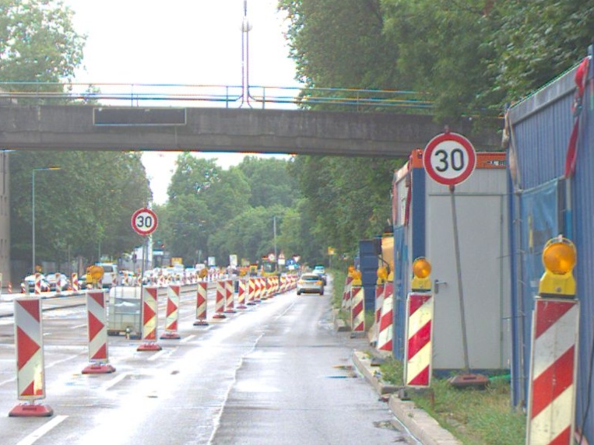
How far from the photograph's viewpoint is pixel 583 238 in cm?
1900

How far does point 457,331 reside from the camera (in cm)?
2960

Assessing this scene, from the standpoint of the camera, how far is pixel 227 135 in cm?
7082

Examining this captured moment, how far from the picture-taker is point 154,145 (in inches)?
2360

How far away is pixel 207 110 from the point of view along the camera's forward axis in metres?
70.3

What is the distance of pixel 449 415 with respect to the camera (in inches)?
1016

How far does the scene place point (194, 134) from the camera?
2788 inches

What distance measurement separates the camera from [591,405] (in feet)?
54.1

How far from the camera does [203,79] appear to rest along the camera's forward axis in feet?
233
